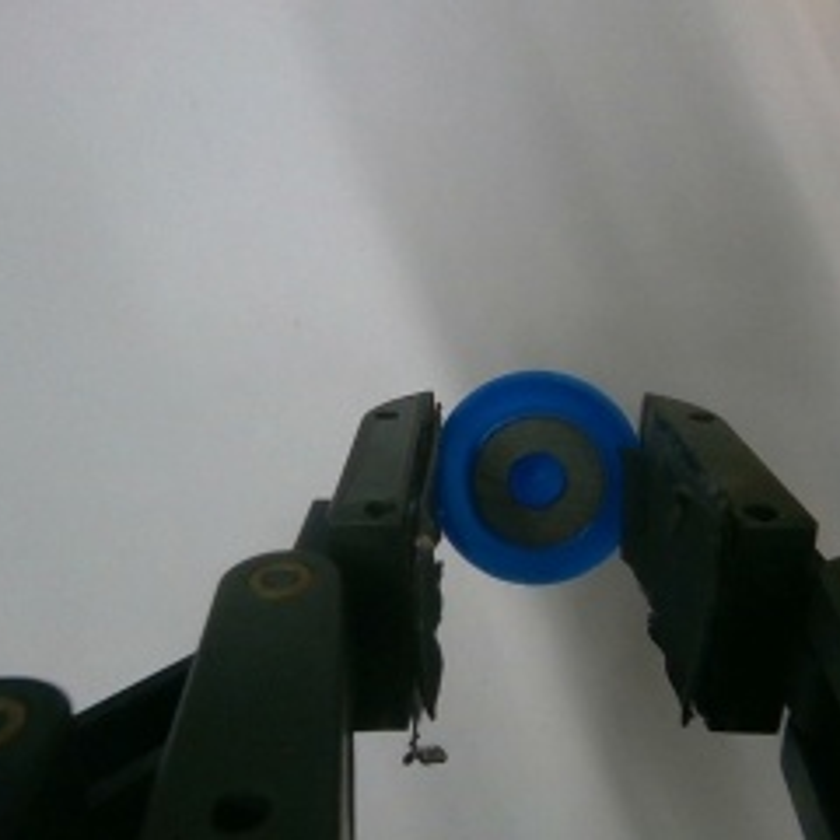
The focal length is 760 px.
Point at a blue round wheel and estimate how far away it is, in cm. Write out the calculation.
Position in the image: (537, 432)
Endpoints: (515, 582), (549, 371)
Size in the image = √((549 - 515)² + (582 - 371)²) = 214 px
True size ≈ 2.5 cm
Depth = focal length · true size / size in the image = 760 · 2.5 / 214 = 8.9 cm
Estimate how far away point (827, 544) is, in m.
0.181
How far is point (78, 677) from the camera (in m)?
0.181
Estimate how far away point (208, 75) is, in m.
0.190
